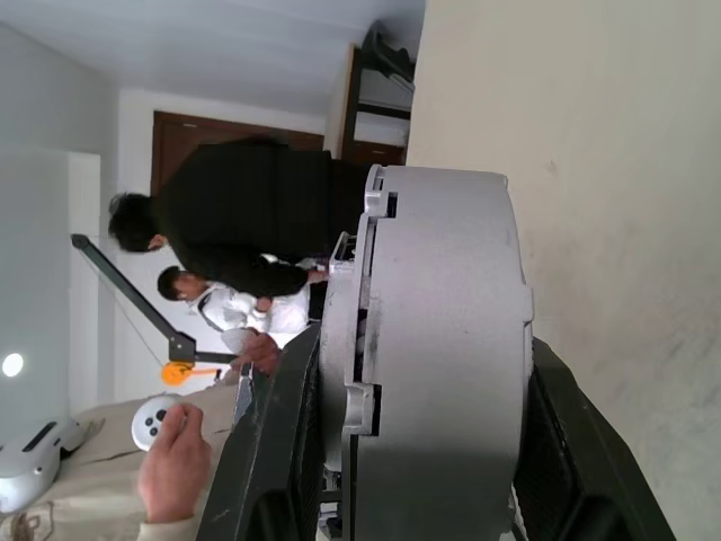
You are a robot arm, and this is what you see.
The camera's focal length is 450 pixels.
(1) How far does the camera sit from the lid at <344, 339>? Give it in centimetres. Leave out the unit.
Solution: 7.5
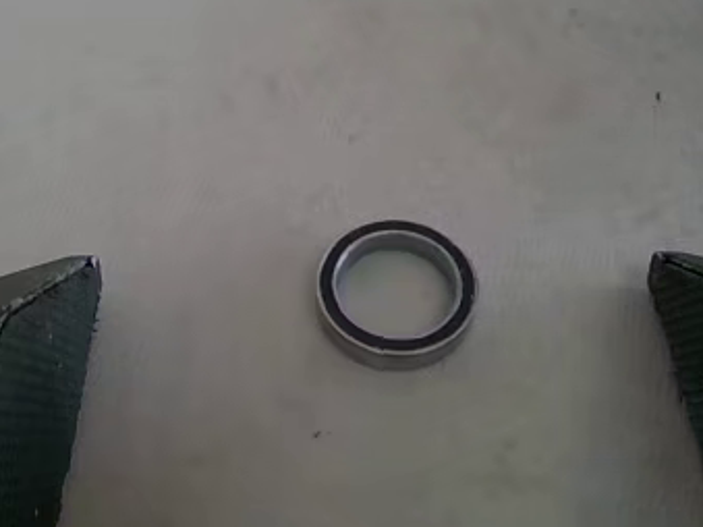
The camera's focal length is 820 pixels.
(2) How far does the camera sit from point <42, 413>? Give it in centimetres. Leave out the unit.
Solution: 8.4
